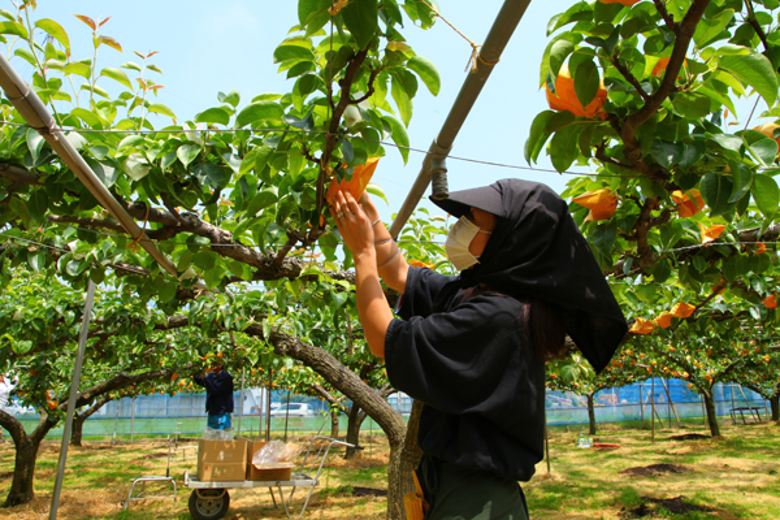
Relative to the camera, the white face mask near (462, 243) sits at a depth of 62.5 in.
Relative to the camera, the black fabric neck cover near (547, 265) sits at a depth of 59.2 in.
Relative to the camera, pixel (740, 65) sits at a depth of 60.7 in.
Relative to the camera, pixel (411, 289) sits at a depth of 69.9 in.
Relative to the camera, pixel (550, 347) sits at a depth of 60.3 in.
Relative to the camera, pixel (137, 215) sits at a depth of 80.7 in.
